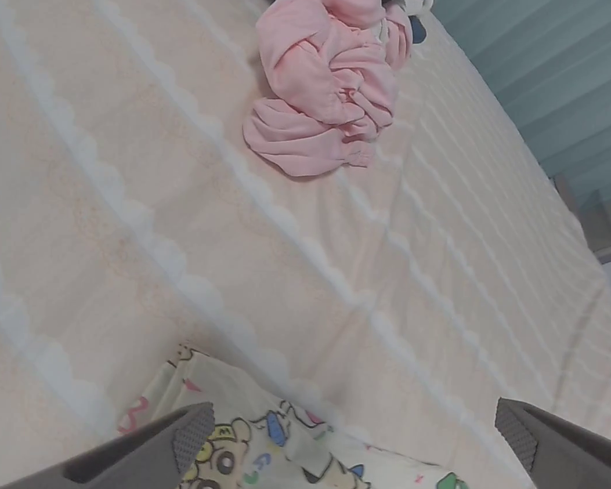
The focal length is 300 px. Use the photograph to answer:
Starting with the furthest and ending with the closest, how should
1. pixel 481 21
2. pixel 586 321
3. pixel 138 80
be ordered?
pixel 481 21 → pixel 586 321 → pixel 138 80

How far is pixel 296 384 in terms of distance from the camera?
0.553ft

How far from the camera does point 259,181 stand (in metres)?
0.208

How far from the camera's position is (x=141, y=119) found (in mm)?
176

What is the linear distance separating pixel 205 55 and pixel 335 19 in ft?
0.391

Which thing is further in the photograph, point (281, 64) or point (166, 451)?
point (281, 64)

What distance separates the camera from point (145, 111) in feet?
0.587

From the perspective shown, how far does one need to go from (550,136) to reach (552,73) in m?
0.298

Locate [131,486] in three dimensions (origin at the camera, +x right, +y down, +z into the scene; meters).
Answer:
(-0.041, 0.052, 0.051)

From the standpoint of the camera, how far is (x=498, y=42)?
3.151 feet

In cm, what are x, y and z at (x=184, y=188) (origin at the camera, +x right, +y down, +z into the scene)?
(-7.3, -3.3, 17.7)

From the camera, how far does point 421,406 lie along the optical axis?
210 millimetres

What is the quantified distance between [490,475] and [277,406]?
274mm

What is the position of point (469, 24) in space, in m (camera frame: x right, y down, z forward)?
(0.646, -0.943, 0.973)

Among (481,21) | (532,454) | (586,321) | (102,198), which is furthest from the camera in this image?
(481,21)

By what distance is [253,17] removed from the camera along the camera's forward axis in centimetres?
27.5

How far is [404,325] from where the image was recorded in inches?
9.07

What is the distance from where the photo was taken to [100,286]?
0.441 feet

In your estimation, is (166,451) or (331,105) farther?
(331,105)

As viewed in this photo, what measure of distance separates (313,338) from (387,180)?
0.178 m

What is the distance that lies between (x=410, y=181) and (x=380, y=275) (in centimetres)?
13.5

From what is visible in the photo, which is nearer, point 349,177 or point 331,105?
point 331,105

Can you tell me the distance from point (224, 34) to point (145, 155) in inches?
6.13
